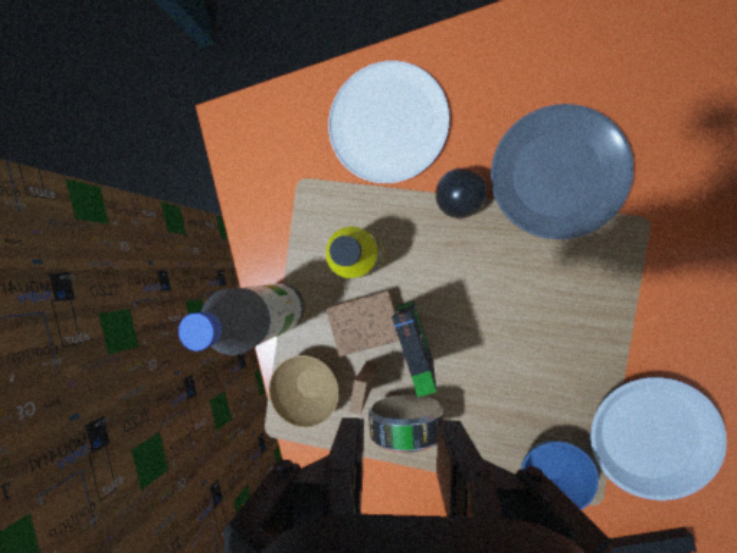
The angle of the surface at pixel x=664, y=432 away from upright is 90 degrees.
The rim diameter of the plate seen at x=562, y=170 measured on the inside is 14.5 centimeters.
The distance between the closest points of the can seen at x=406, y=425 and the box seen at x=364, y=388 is 0.9 centimeters.
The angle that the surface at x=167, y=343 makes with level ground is 90 degrees.
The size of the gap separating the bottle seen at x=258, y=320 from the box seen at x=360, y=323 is 3.4 centimeters.
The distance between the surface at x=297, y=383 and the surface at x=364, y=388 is 13.1 centimeters.
